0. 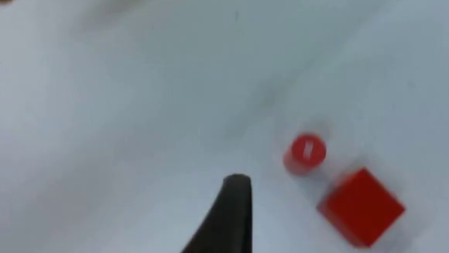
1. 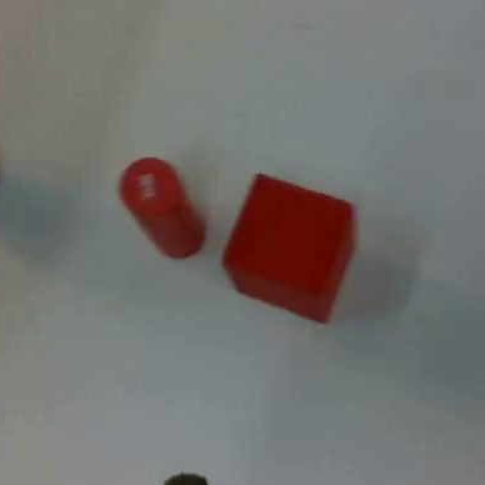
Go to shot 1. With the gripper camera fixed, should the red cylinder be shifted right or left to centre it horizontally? right
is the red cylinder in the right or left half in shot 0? right
